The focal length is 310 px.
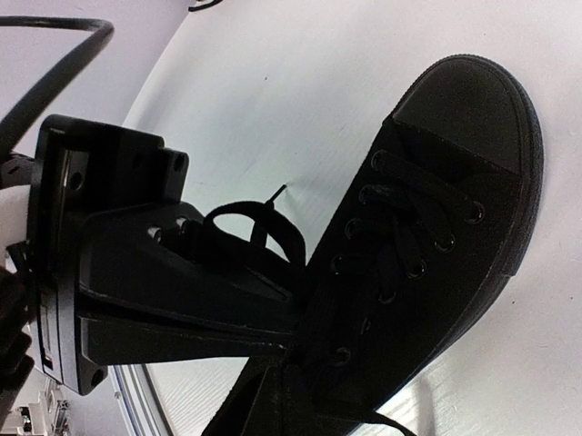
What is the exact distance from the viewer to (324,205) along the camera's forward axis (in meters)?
0.203

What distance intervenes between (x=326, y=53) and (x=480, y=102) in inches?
6.12

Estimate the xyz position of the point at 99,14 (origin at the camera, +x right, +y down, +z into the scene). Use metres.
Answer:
(-0.318, -0.351, 0.395)

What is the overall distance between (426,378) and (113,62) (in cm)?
62.9

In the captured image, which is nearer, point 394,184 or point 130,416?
point 394,184

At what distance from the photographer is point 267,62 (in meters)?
0.274

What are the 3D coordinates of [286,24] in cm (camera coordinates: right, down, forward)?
(0.2, -19.2, 26.9)

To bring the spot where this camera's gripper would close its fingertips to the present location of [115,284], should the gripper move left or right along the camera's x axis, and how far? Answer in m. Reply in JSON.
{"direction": "left", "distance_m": 0.050}

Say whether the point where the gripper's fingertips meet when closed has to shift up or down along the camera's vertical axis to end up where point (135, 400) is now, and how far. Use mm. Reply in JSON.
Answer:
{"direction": "down", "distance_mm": 169}

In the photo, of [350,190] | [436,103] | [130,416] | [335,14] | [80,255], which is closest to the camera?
[80,255]

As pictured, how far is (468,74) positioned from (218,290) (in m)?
0.131

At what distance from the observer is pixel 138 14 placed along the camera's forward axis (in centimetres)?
42.8

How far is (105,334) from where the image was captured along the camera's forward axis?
8.2 centimetres

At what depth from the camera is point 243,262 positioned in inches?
4.73

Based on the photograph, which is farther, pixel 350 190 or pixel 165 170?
pixel 350 190

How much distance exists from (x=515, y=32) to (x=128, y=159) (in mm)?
219

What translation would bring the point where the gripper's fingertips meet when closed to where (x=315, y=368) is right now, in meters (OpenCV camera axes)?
(0.010, 0.011, 0.025)

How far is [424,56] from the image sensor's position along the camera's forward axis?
17.2 cm

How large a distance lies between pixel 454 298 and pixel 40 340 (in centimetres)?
16.2

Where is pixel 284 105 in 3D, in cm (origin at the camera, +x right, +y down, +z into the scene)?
(0.0, -9.3, 24.7)

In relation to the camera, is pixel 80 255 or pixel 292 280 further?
pixel 292 280

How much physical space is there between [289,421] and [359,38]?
242 millimetres

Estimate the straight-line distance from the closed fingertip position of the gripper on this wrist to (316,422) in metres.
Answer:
0.032

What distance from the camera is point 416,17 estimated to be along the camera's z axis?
0.585 feet

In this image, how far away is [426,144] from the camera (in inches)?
4.64

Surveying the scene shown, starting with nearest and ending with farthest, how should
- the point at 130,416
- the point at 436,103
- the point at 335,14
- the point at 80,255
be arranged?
the point at 80,255
the point at 436,103
the point at 335,14
the point at 130,416

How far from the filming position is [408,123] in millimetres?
126
